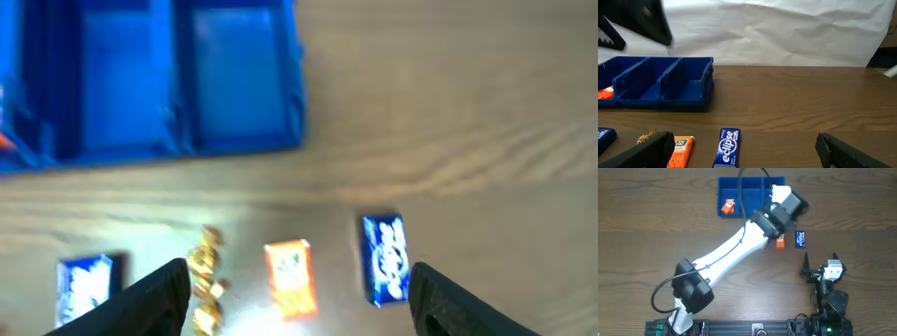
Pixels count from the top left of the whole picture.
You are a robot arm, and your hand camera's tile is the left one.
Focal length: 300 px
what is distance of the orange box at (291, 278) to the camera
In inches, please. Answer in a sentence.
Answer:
From the viewpoint of this photo, the orange box at (291, 278) is 10.8 inches away.
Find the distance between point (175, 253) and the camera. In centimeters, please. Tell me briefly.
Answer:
Point (175, 253) lies at roughly 26.2 centimeters from the camera.
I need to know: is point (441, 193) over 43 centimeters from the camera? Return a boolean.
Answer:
False
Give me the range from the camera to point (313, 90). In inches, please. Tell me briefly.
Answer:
From the lens, point (313, 90) is about 12.4 inches away.
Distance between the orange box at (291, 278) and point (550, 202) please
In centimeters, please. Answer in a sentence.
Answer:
The Euclidean distance from the orange box at (291, 278) to point (550, 202) measures 30.3 centimeters.
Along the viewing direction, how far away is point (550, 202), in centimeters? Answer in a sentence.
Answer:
From the viewpoint of this photo, point (550, 202) is 33.5 centimeters away.
